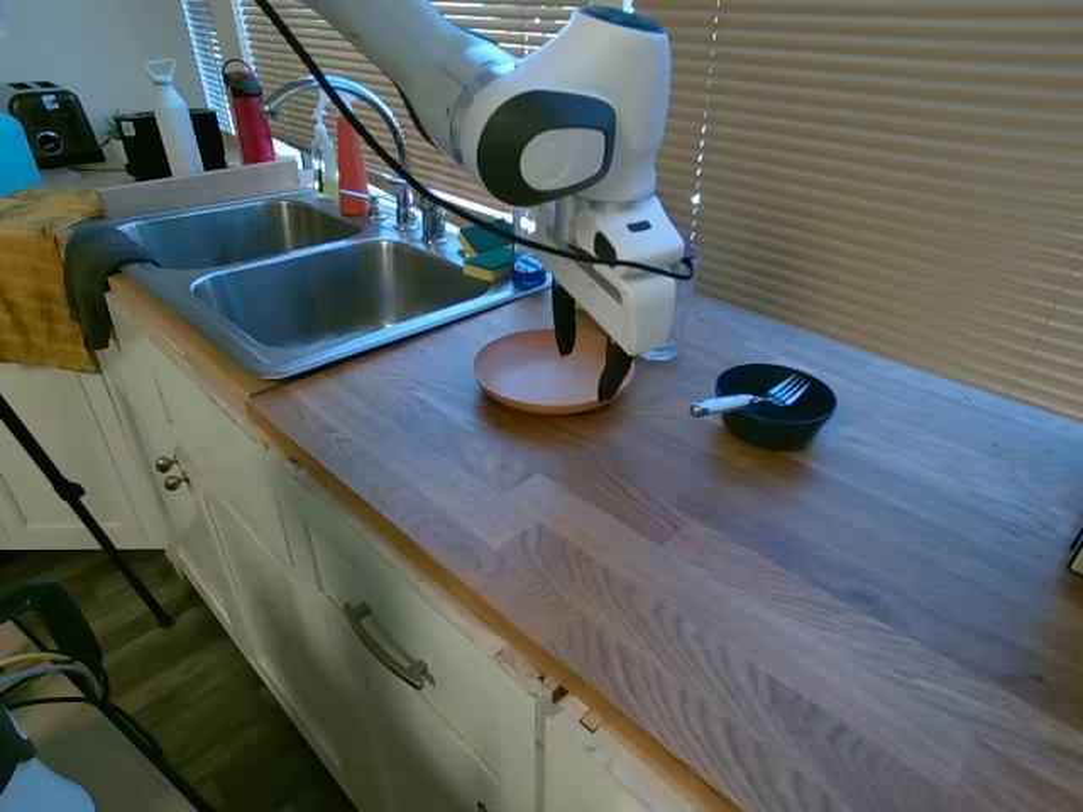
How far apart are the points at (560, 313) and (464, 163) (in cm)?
24.0
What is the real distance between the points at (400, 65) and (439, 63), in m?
0.029
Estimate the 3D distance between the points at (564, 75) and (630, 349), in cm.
22.3
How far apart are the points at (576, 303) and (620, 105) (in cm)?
24.0
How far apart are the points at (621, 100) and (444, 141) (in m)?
0.136
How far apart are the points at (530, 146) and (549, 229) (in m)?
0.206
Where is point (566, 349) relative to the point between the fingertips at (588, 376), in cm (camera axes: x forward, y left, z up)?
1.9, 2.3, 3.1
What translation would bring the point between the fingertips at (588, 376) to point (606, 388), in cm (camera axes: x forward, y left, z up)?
-5.4, -1.5, -1.4
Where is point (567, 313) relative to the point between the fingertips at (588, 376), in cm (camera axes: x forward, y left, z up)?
-1.3, 2.2, 6.5
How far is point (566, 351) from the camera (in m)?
0.732
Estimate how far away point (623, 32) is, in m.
0.458
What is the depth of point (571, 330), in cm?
71.6
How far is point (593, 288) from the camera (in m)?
0.608
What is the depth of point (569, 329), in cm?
71.3
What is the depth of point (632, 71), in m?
0.473
